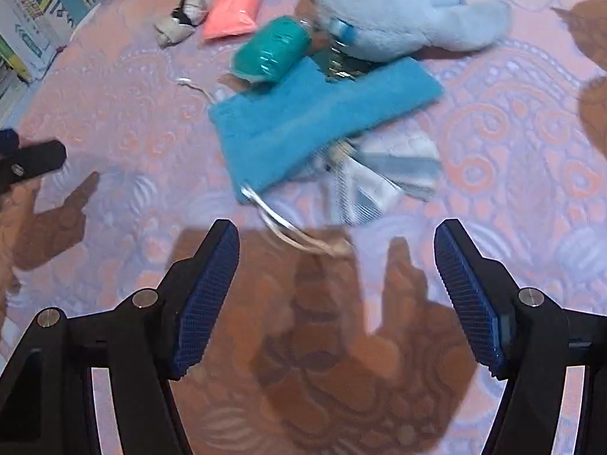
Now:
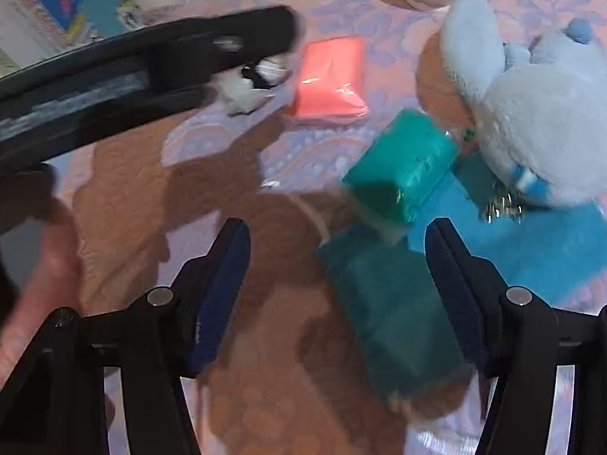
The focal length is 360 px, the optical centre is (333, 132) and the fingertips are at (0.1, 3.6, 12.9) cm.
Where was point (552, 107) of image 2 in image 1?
out of view
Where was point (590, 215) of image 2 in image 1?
[408, 65]
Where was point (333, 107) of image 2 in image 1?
[231, 26]
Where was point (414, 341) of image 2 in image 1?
[267, 154]
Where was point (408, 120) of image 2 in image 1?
[276, 21]
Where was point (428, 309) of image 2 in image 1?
[280, 133]
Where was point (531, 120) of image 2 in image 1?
out of view
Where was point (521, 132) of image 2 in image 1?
out of view
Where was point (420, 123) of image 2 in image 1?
[282, 19]
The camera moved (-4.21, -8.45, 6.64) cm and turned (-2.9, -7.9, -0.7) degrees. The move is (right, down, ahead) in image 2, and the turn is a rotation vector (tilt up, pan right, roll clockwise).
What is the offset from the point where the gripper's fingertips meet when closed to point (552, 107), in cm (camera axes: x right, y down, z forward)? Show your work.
Match in image 1: out of view, so can't triangulate
Depth: about 11.9 cm
Right of the camera: about 8.4 cm
Down from the camera: about -0.9 cm
From the fingertips = (right, down, depth) - fingertips = (8.4, -0.9, 11.9) - (0.1, 3.6, 12.9) = (8.3, -4.5, -1.0) cm
Would the fingertips close on that exact spot? no
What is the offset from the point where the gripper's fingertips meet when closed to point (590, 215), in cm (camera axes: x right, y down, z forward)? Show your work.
Match in image 1: (408, 65)
Lens distortion: too large to triangulate
Depth: about 12.7 cm
Right of the camera: about 11.5 cm
Down from the camera: about 3.7 cm
From the fingertips = (right, down, depth) - fingertips = (11.5, 3.7, 12.7) - (0.1, 3.6, 12.9) = (11.4, 0.1, -0.2) cm
Would the fingertips close on that exact spot? no
